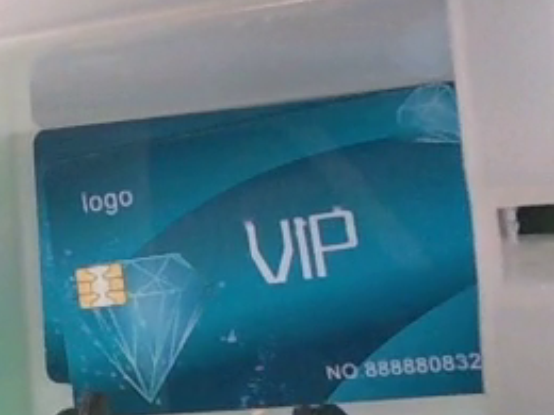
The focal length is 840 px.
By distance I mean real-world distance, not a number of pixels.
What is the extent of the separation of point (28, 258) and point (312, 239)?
0.058m

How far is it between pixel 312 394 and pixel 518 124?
0.090 metres

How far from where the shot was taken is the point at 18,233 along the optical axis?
0.164 m

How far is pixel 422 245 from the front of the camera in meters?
0.153

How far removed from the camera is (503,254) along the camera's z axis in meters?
0.084

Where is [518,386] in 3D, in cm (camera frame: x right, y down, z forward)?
(2.3, 1.7, 8.3)

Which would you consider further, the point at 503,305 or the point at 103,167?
the point at 103,167

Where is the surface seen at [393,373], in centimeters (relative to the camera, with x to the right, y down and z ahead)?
(2.0, 3.0, 15.6)

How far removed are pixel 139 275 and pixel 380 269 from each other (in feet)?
0.157

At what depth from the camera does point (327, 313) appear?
158mm

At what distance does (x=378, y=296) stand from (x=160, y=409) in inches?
1.95

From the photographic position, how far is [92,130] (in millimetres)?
170

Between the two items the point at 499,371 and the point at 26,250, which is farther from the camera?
the point at 26,250

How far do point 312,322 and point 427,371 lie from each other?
2.2cm

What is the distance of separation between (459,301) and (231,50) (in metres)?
0.069

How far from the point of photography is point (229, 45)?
4.13 inches

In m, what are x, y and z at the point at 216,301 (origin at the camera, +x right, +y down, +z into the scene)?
(-0.012, 0.018, 0.164)

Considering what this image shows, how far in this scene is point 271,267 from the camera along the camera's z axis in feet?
0.527

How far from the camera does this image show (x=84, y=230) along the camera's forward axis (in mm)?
170

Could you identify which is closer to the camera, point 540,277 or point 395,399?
point 540,277

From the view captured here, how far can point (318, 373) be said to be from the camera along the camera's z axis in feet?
0.523

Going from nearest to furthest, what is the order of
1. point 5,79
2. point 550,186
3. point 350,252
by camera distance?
1. point 550,186
2. point 5,79
3. point 350,252

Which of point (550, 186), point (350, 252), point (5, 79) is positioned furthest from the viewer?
point (350, 252)
